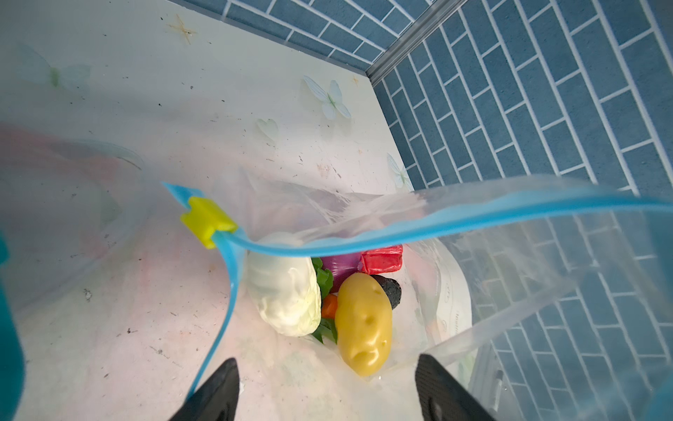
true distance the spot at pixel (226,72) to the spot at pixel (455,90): 516 mm
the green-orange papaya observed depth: green-orange papaya not visible
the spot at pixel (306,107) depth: 398 mm
